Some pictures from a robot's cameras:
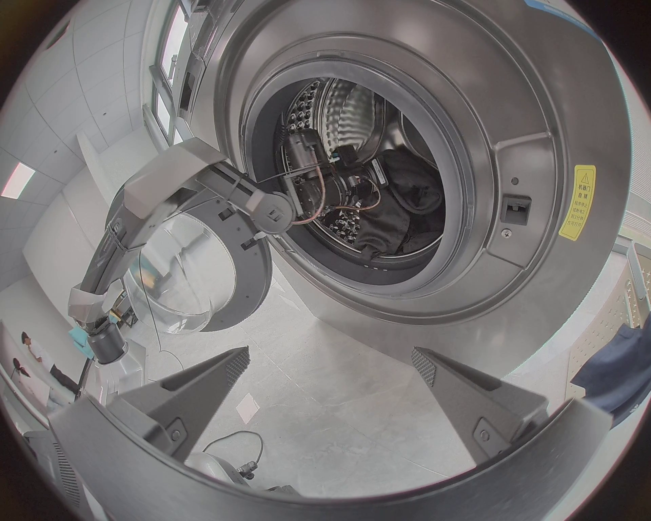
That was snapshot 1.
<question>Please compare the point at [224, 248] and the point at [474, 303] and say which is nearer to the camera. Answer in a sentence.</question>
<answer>Weighing the point at [224, 248] against the point at [474, 303] for camera distance, the nearer is the point at [474, 303].</answer>
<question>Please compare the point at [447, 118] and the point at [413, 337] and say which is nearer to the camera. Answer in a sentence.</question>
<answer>Checking the point at [447, 118] against the point at [413, 337], the one with less depth is the point at [447, 118].</answer>
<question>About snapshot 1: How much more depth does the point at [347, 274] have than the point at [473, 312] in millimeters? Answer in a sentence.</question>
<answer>From the camera, the point at [347, 274] is more distant than the point at [473, 312] by 161 mm.</answer>
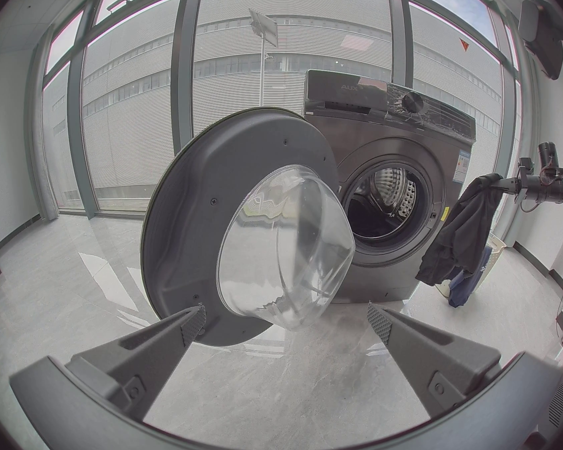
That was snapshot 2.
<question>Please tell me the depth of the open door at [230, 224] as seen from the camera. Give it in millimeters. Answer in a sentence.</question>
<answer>The open door at [230, 224] appears at a camera distance of 198 mm.</answer>
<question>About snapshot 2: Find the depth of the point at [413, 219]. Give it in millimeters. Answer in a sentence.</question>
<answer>Relative to the camera, the point at [413, 219] sits at a depth of 525 mm.</answer>
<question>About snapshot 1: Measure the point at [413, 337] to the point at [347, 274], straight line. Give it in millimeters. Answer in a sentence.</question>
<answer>The estimated distance from the point at [347, 274] to the point at [413, 337] is 174 mm.</answer>
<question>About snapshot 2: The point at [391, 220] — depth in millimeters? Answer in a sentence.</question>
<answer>Seen from the camera, the point at [391, 220] lies at a depth of 663 mm.</answer>
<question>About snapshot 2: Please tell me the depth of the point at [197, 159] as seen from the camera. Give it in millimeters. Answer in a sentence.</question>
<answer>Relative to the camera, the point at [197, 159] sits at a depth of 152 mm.</answer>
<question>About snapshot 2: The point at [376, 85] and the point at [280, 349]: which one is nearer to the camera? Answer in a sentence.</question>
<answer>Between the point at [376, 85] and the point at [280, 349], the one that comes first in depth is the point at [376, 85].</answer>
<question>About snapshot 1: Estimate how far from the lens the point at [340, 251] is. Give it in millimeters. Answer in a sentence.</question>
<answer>Relative to the camera, the point at [340, 251] sits at a depth of 365 mm.</answer>
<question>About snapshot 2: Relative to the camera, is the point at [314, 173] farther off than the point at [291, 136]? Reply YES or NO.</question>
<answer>YES</answer>
